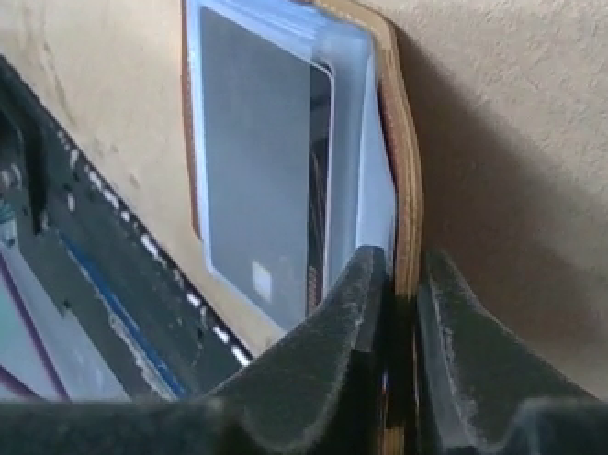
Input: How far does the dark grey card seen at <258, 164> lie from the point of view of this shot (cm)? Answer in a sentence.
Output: The z-distance from the camera to the dark grey card seen at <258, 164> is 22.6 centimeters.
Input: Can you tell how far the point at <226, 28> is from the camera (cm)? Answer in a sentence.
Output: Seen from the camera, the point at <226, 28> lies at a depth of 21.2 centimeters.
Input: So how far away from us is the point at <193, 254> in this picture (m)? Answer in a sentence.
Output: The camera is separated from the point at <193, 254> by 0.309 meters.
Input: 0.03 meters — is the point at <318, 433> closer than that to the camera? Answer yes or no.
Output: No
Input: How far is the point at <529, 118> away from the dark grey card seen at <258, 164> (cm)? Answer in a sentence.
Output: The point at <529, 118> and the dark grey card seen at <258, 164> sit about 9.5 centimeters from each other.
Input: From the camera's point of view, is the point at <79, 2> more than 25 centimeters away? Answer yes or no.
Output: Yes
